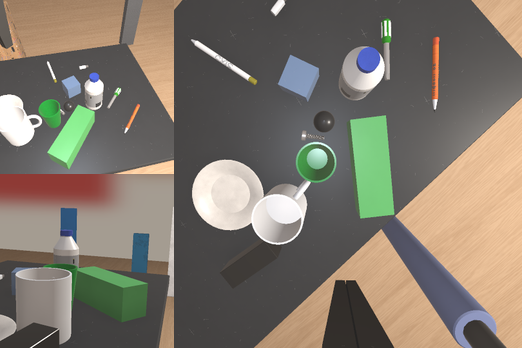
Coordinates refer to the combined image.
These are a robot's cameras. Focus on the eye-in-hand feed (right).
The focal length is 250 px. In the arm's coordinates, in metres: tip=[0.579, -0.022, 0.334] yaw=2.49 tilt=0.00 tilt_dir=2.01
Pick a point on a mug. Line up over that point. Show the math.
Mug: at (280, 213)
Spot straight below the gripper: (329, 184)
Error right in the image ≈ -0.096 m
Error up in the image ≈ -0.061 m
Image right, in the arm's axes = (cos(yaw), sin(yaw)) = (cos(2.49), sin(2.49)) = (-0.795, 0.606)
Image up, in the arm's axes = (-sin(yaw), cos(yaw)) = (-0.606, -0.795)
Move = error right · image right + error up · image up = -0.096 · (-0.795, 0.606) + (-0.061) · (-0.606, -0.795) = (0.113, -0.010) m
Target = tip + move = (0.579, -0.022) + (0.113, -0.010) = (0.692, -0.032) m
Length of the move = √(0.113² + (-0.010)²) = 0.113 m
Lined up before moving (within 0.02 m)? 0.113 ≥ 0.02, so no
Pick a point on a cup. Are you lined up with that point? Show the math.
Cup: at (316, 162)
Spot straight below the gripper: (329, 184)
Error right in the image ≈ -0.027 m
Error up in the image ≈ 0.045 m
Image right, in the arm's axes = (cos(yaw), sin(yaw)) = (cos(2.49), sin(2.49)) = (-0.795, 0.606)
Image up, in the arm's axes = (-sin(yaw), cos(yaw)) = (-0.606, -0.795)
Move = error right · image right + error up · image up = -0.027 · (-0.795, 0.606) + 0.045 · (-0.606, -0.795) = (-0.006, -0.052) m
Target = tip + move = (0.579, -0.022) + (-0.006, -0.052) = (0.573, -0.074) m
Length of the move = √((-0.006)² + (-0.052)²) = 0.052 m
Lined up (within 0.02 m)? 0.052 ≥ 0.02, so no
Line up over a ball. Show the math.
Ball: at (323, 121)
Spot straight below the gripper: (329, 184)
Error right in the image ≈ -0.013 m
Error up in the image ≈ 0.121 m
Image right, in the arm's axes = (cos(yaw), sin(yaw)) = (cos(2.49), sin(2.49)) = (-0.795, 0.606)
Image up, in the arm's axes = (-sin(yaw), cos(yaw)) = (-0.606, -0.795)
Move = error right · image right + error up · image up = -0.013 · (-0.795, 0.606) + 0.121 · (-0.606, -0.795) = (-0.063, -0.104) m
Target = tip + move = (0.579, -0.022) + (-0.063, -0.104) = (0.516, -0.126) m
Length of the move = √((-0.063)² + (-0.104)²) = 0.122 m
Lined up before moving (within 0.02 m)? 0.122 ≥ 0.02, so no
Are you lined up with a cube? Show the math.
Cube: at (299, 78)
Spot straight below the gripper: (329, 184)
Error right in the image ≈ -0.056 m
Error up in the image ≈ 0.191 m
Image right, in the arm's axes = (cos(yaw), sin(yaw)) = (cos(2.49), sin(2.49)) = (-0.795, 0.606)
Image up, in the arm's axes = (-sin(yaw), cos(yaw)) = (-0.606, -0.795)
Move = error right · image right + error up · image up = -0.056 · (-0.795, 0.606) + 0.191 · (-0.606, -0.795) = (-0.071, -0.186) m
Target = tip + move = (0.579, -0.022) + (-0.071, -0.186) = (0.508, -0.208) m
Length of the move = √((-0.071)² + (-0.186)²) = 0.199 m
Lined up (within 0.02 m)? 0.199 ≥ 0.02, so no
